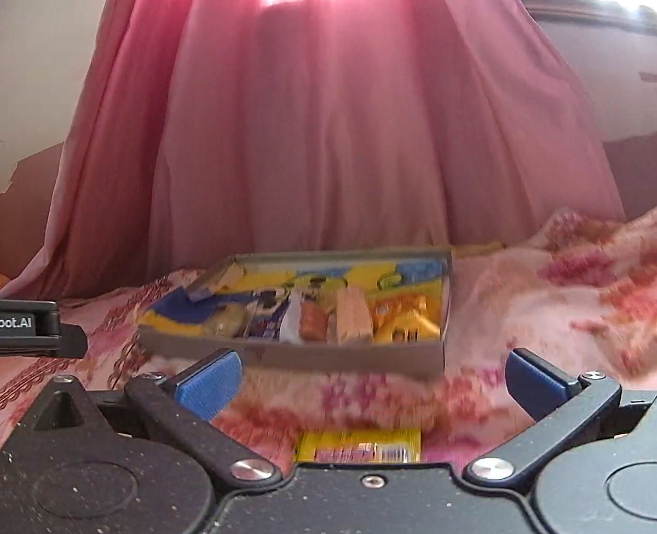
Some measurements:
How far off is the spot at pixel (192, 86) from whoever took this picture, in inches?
26.0in

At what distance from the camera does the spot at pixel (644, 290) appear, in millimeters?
398mm

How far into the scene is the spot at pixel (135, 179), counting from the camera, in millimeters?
743mm

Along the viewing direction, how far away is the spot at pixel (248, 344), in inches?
15.4in

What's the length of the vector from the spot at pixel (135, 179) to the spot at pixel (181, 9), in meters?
0.352m

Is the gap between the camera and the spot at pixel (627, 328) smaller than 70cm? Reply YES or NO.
YES

